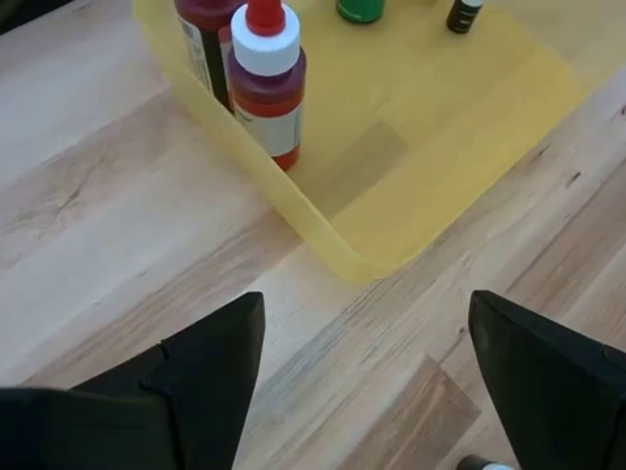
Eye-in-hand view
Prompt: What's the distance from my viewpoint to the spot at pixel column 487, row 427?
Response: ~21.3 cm.

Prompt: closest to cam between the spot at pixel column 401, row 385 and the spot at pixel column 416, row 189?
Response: The spot at pixel column 401, row 385.

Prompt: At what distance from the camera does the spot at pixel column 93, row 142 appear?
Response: ~25.1 cm.

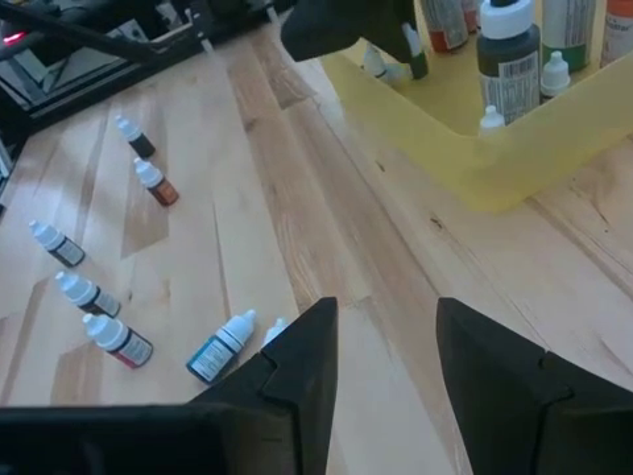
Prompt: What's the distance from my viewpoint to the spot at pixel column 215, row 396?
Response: ~6.2 cm.

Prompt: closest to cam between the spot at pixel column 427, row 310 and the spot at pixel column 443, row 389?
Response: The spot at pixel column 443, row 389.

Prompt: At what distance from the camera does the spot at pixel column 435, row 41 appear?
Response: ~39.7 cm.

